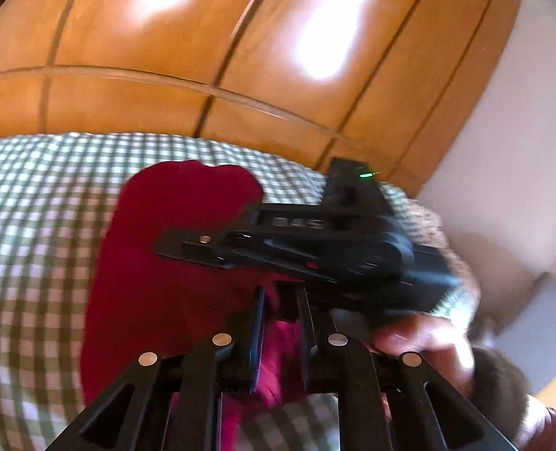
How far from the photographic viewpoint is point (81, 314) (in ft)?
0.52

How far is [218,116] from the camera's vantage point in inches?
19.69

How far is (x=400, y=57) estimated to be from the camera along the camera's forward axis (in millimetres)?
523

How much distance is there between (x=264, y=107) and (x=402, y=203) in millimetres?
611

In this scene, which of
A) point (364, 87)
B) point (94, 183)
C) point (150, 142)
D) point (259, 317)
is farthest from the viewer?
point (364, 87)

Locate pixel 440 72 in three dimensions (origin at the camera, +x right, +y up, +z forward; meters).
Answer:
(0.583, 0.564, 0.594)

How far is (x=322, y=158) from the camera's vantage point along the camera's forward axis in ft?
2.32

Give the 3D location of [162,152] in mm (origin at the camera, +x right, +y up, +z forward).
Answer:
(-223, 144, 419)

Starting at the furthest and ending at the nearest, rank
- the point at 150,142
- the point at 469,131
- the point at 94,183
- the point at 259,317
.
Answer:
the point at 469,131 → the point at 150,142 → the point at 94,183 → the point at 259,317

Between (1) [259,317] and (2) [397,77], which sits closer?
(1) [259,317]

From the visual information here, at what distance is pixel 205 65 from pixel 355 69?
14.98 inches

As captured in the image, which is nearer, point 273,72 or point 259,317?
point 259,317

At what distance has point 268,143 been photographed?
1.970 feet

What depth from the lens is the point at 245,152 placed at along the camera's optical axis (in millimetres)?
562

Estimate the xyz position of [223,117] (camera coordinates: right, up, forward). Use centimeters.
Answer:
(-12.4, 24.8, 50.6)

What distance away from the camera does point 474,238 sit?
2.876ft

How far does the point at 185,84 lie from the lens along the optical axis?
1.374 feet

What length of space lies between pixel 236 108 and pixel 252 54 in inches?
5.21

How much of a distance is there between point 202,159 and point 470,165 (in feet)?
3.83

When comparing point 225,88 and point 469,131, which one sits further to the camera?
point 469,131

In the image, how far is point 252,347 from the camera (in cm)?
7.5

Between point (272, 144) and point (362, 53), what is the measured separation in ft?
1.17

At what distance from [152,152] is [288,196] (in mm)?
291
